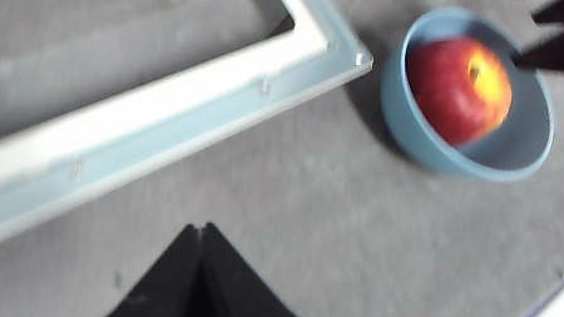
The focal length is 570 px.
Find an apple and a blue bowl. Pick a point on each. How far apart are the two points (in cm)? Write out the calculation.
Apple: at (460, 85), depth ≈ 37.2 cm
Blue bowl: at (513, 150), depth ≈ 39.7 cm
Offset across the image ≈ 6.5 cm
Depth offset = 39.7 − 37.2 = 2.5 cm
Distance = √(offset across the image² + depth offset²) = √(6.5² + 2.5²) = 7.0 cm
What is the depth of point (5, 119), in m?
0.32
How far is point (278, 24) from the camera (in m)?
0.42
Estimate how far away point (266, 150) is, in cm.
37.3
